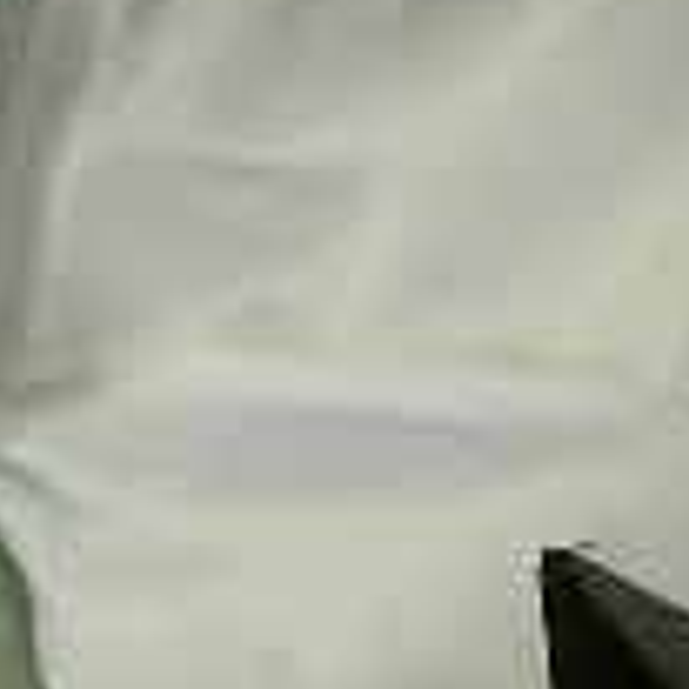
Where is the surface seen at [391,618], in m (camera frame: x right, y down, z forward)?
(0.009, 0.053, 0.309)

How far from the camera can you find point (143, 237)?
197 millimetres

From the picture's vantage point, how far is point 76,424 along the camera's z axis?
0.213 m

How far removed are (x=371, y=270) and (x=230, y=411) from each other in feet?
0.096

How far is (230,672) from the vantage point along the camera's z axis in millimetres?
288

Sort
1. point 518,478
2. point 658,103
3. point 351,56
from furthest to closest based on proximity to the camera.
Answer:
point 518,478, point 658,103, point 351,56

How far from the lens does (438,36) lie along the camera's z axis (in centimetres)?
20.4

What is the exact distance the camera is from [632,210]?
0.846 feet

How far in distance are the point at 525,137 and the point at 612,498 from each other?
117mm

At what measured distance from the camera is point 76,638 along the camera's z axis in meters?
0.250

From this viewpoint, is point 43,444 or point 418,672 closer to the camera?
point 43,444

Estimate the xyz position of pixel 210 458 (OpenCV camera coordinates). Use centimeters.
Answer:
(-2.0, 1.7, 23.9)

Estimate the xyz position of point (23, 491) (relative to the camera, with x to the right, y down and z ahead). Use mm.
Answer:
(-43, 20, 215)

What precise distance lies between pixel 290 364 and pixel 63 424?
1.50 inches

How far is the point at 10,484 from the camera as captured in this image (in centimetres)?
21.2

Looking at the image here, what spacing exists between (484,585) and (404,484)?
0.054 meters

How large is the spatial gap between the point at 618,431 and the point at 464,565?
3.9 centimetres

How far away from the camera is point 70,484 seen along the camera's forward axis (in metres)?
0.222

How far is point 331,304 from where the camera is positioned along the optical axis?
22.8 centimetres

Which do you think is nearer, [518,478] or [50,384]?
[50,384]

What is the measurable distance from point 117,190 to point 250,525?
84mm

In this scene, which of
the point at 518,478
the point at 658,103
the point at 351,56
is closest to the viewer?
the point at 351,56
